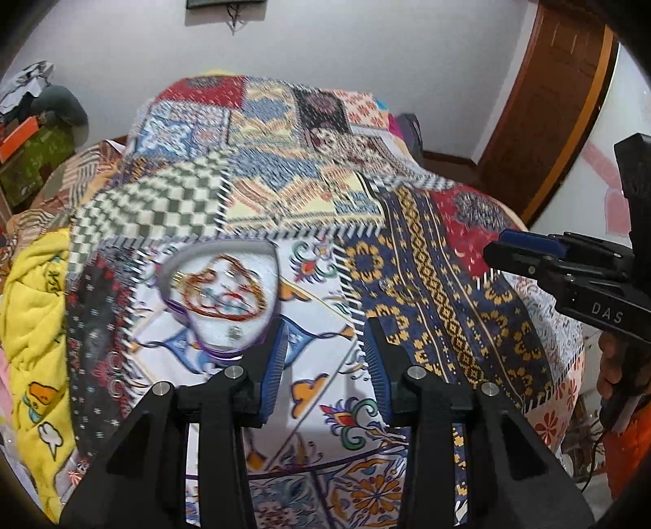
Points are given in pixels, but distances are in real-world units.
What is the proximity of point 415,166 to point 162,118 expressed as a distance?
61.1 centimetres

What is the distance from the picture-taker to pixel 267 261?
19.0 centimetres

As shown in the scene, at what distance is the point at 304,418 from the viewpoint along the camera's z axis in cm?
14.3

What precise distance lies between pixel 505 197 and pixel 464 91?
893 mm

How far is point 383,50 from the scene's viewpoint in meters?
1.05

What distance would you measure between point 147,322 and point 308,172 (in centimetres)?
23.7

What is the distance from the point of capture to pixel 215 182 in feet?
0.81

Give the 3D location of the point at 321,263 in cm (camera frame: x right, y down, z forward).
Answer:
(-0.5, 0.1, 24.0)

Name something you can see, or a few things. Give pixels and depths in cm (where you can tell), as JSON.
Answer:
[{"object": "whole patchwork quilt", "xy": [309, 191], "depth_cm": 26.7}, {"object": "clear heart-shaped box", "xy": [220, 293]}]

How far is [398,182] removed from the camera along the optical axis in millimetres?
348

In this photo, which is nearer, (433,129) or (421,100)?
(421,100)

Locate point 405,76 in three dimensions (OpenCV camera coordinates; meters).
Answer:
(0.502, -1.186, 1.211)

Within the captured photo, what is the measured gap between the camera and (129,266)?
18.6cm

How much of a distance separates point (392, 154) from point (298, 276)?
1.649 feet

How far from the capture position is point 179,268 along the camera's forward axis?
17.6 cm

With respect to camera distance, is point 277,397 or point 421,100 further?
point 421,100

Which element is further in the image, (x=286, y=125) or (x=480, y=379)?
(x=286, y=125)

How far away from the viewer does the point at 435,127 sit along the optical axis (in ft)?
5.19
